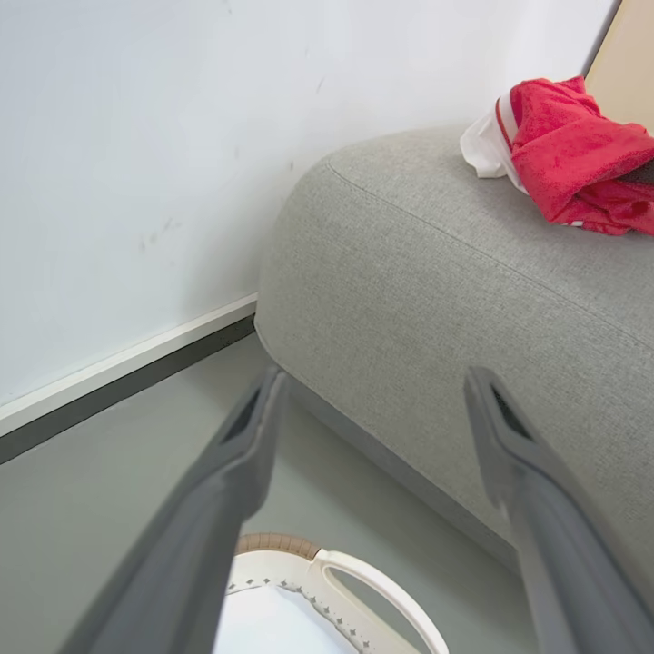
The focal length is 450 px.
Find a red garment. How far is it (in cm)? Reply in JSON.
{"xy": [582, 153], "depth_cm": 33.6}
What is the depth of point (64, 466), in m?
0.470
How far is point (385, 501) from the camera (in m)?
0.540
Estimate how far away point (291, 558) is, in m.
0.327
